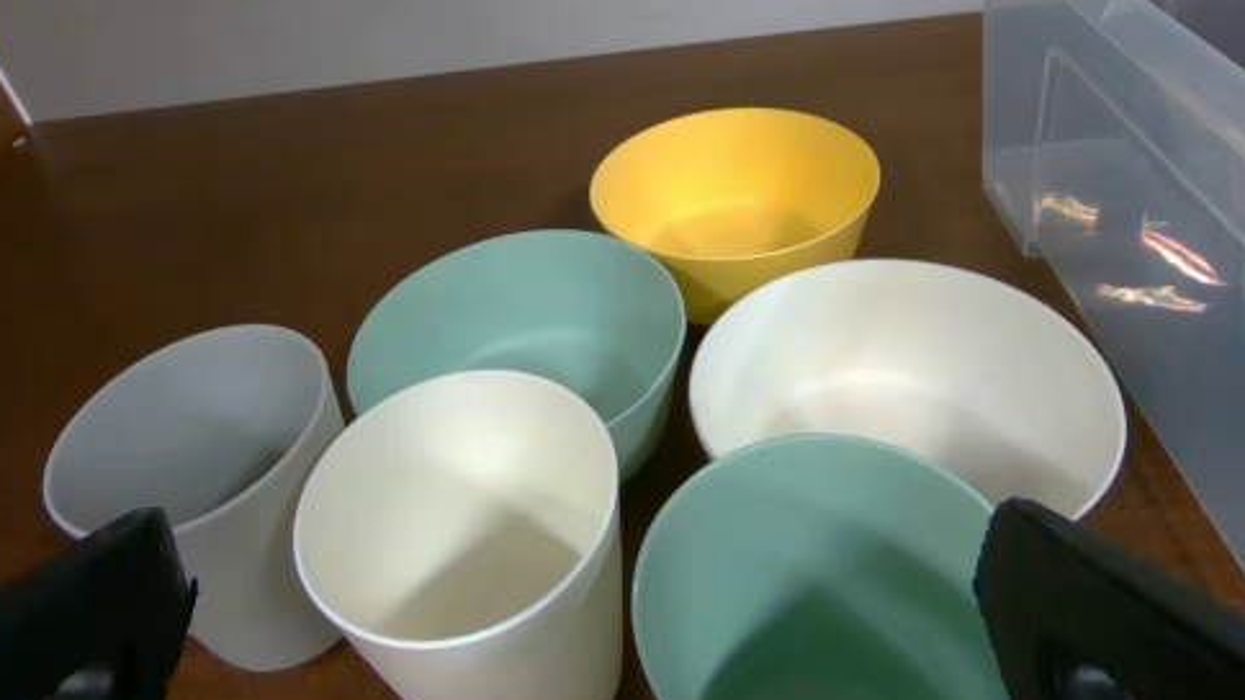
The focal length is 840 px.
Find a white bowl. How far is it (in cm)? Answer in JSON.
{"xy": [883, 351], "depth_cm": 29.6}
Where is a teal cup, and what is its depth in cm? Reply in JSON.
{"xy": [551, 302], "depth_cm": 34.5}
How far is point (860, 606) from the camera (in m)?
0.209
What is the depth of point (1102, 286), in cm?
29.0
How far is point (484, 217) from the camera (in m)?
0.448
